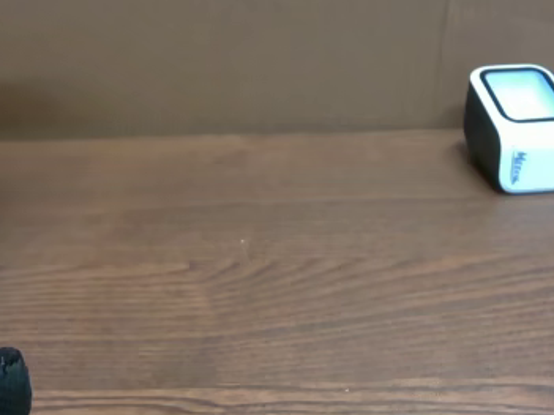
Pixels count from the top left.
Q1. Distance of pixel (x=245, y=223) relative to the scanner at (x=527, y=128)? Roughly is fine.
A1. roughly 11 in

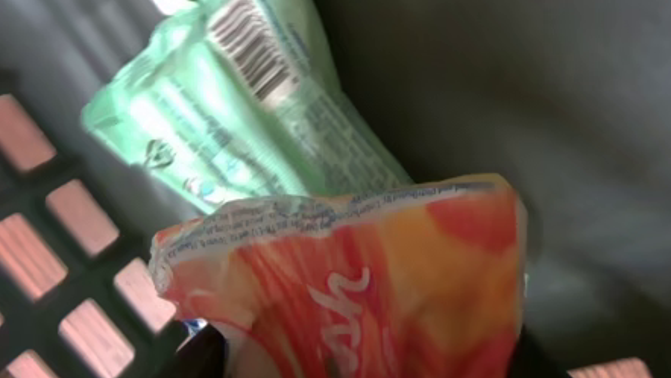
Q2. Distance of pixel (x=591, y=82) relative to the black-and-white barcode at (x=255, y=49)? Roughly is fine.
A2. roughly 3 in

